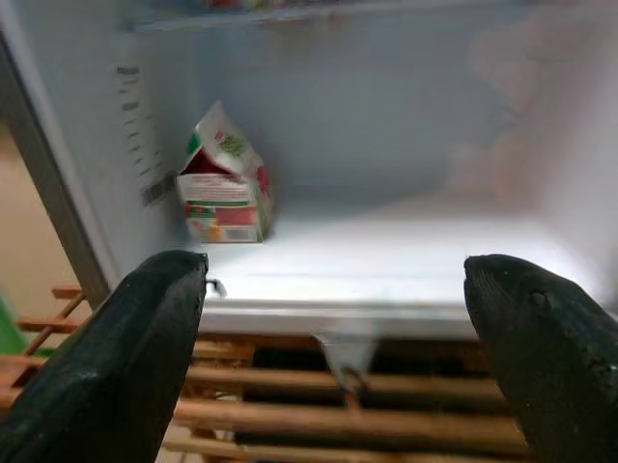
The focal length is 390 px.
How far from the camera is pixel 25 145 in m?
0.249

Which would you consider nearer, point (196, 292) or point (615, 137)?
point (196, 292)

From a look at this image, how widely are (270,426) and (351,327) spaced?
9.3 cm

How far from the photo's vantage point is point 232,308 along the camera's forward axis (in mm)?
316

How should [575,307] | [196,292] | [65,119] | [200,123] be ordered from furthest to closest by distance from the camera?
[200,123] → [65,119] → [196,292] → [575,307]

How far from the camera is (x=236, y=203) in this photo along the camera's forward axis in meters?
0.344

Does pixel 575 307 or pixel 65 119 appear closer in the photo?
pixel 575 307

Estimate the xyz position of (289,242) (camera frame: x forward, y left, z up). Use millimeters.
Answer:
(374, 19, -15)

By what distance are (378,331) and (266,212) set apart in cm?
14.9

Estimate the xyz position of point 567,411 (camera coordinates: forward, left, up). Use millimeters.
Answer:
(64, -43, -30)

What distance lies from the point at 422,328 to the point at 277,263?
134 millimetres

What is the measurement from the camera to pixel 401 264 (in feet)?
1.123

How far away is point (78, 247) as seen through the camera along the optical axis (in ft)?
0.955

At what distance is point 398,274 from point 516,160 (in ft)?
0.642

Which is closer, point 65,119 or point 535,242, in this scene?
point 65,119

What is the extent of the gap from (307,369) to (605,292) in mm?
228

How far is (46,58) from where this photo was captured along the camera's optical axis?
23.4 cm

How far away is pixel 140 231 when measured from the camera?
322mm

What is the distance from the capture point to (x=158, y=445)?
0.075 metres

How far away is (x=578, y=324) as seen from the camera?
63 millimetres

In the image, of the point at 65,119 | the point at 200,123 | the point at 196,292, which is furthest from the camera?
the point at 200,123

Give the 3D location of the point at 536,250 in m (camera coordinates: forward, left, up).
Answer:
(0.339, -0.198, -0.020)

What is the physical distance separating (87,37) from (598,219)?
38.5cm
